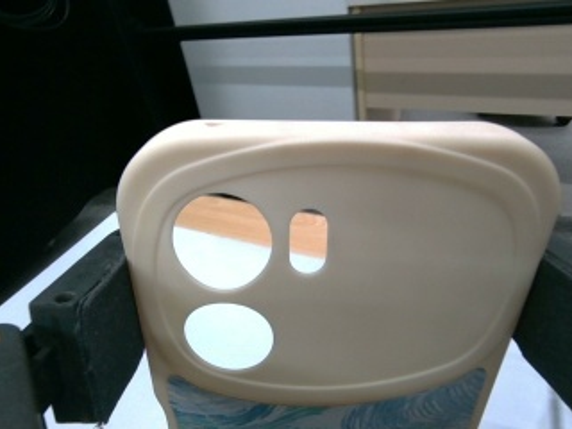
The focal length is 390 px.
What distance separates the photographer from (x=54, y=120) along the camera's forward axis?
130.1cm

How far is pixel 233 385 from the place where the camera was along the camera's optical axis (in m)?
0.086

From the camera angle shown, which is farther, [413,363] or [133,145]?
[133,145]

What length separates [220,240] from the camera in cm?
50.6

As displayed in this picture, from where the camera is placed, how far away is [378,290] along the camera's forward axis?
77 mm

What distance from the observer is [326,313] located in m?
0.079

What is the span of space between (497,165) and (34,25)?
1.505m

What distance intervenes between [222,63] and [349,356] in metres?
1.665

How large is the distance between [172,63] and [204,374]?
1.505 metres

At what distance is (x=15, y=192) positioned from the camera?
4.064 feet

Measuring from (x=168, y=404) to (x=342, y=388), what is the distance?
40 mm

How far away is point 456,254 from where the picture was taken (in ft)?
0.241

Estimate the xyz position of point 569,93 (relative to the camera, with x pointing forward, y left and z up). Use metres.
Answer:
(1.135, -0.844, 0.360)

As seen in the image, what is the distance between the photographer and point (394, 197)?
2.74 inches

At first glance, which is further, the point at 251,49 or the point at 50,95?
the point at 251,49

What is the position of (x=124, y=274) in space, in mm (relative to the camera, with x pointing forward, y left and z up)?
(77, 32, -12)

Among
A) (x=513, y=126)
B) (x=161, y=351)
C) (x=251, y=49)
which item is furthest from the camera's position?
(x=513, y=126)

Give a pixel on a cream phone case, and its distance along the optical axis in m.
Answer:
(342,295), 0.078 m
